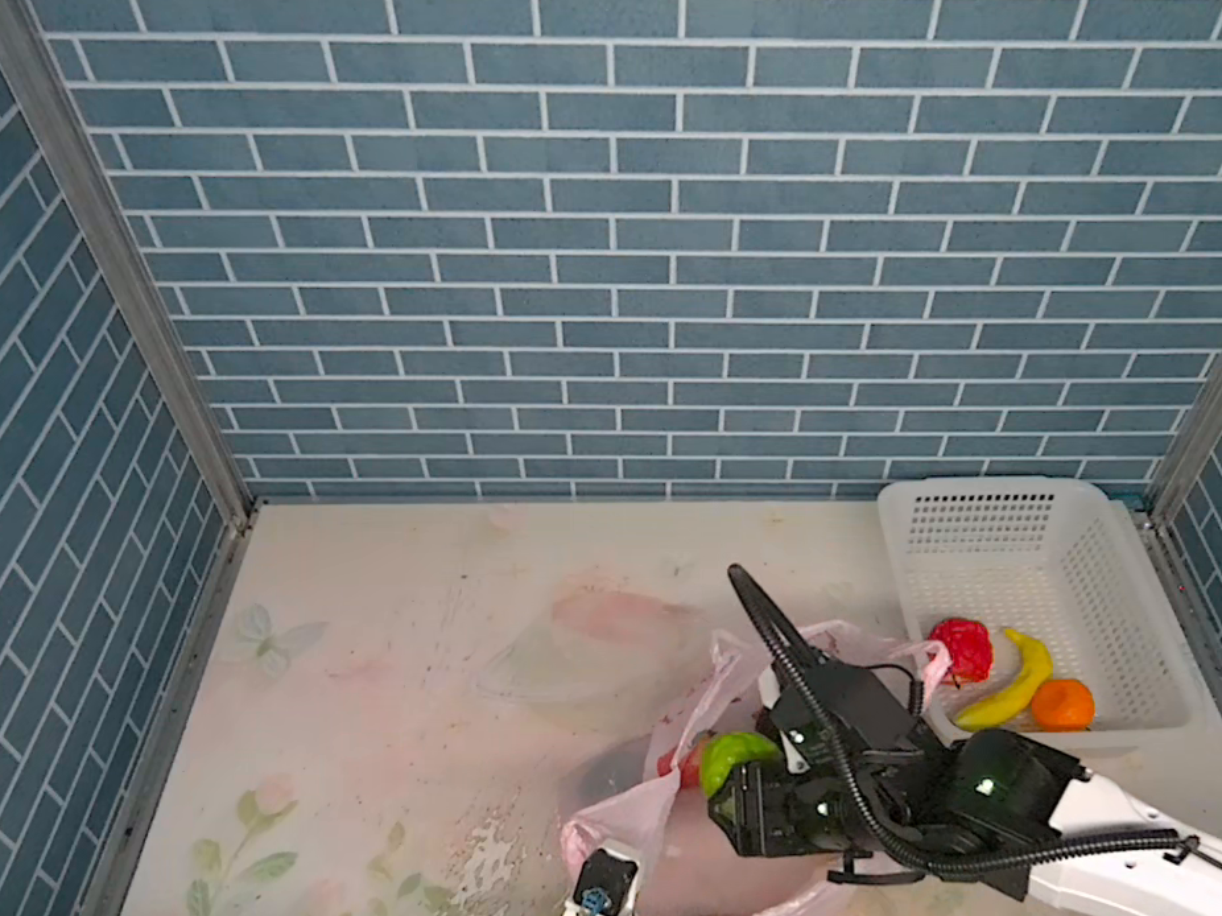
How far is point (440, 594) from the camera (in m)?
1.147
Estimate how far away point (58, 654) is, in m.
0.910
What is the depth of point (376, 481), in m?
1.261
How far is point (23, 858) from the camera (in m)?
0.856
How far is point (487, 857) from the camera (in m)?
0.936
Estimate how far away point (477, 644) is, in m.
1.104
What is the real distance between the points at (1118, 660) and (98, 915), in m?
1.070
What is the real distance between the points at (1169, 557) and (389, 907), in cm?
103.2
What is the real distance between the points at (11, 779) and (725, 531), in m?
0.789
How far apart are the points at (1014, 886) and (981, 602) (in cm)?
66.2
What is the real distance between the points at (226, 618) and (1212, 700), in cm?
111.5
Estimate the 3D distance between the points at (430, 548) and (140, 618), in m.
0.331
